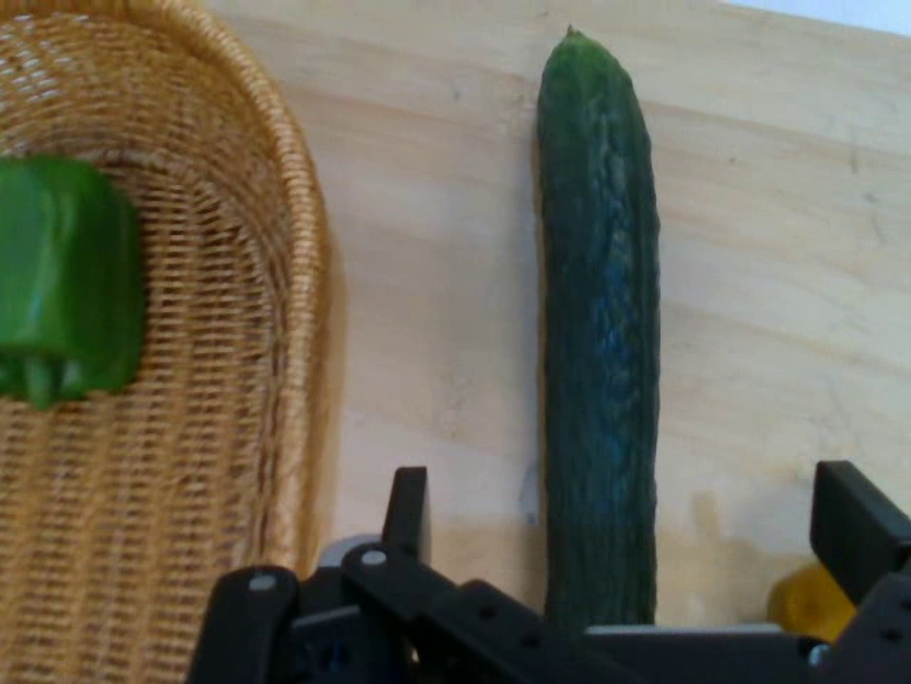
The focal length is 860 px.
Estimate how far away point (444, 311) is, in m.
0.327
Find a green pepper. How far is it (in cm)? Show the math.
Location: (71, 245)
Endpoints: (72, 160), (72, 398)
Size in the image = 398 - 160 = 238 px
Real size ≈ 8.8 cm
Depth = focal length · real size / size in the image = 860 · 8.8 / 238 = 31.8 cm
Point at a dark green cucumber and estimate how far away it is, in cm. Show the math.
Location: (599, 213)
Endpoints: (546, 329), (658, 327)
Size in the image = √((658 - 546)² + (329 - 327)²) = 112 px
Real size ≈ 3.6 cm
Depth = focal length · real size / size in the image = 860 · 3.6 / 112 = 27.6 cm
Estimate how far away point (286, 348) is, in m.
0.258
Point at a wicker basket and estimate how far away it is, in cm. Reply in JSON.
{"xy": [175, 480], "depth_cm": 32.9}
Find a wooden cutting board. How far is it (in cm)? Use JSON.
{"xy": [779, 114], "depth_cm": 31.7}
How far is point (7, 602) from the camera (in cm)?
33.4
